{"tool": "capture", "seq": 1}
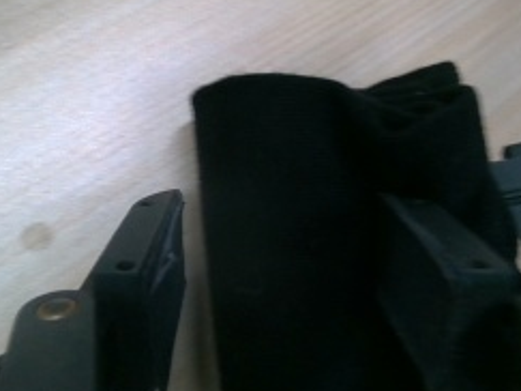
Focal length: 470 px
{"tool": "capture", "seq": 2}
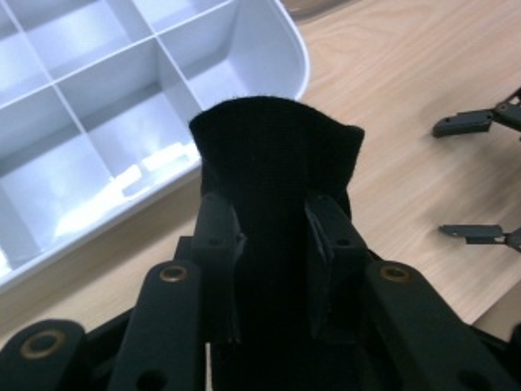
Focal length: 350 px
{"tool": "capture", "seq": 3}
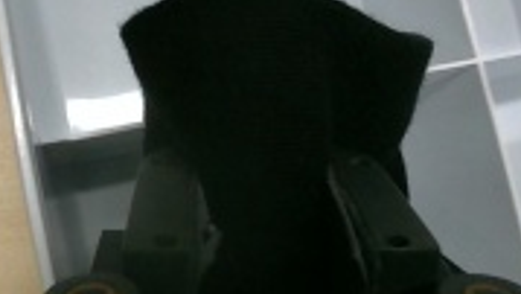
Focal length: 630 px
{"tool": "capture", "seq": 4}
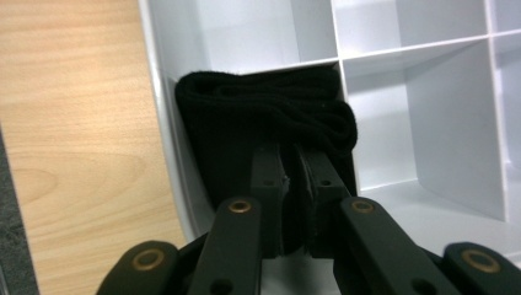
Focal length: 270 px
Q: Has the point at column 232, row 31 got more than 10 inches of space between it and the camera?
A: no
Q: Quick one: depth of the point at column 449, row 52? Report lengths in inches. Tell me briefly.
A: Looks like 4.7 inches.
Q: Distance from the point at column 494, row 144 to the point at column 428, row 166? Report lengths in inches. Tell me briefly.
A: Somewhere around 1.7 inches.
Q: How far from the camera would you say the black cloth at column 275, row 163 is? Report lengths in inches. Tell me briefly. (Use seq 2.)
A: Somewhere near 3.8 inches.
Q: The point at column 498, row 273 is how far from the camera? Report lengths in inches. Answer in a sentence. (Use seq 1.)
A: The point at column 498, row 273 sits about 2.7 inches away.
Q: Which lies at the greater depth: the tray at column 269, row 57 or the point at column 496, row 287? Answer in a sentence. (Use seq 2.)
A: The point at column 496, row 287, it's more distant.
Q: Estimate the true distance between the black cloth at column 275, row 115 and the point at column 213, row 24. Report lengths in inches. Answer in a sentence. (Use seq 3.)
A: I'd say 0.6 inches.
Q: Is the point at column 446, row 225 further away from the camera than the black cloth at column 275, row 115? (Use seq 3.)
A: yes
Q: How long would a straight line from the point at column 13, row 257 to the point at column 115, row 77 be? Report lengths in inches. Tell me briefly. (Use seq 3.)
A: Somewhere around 2.6 inches.
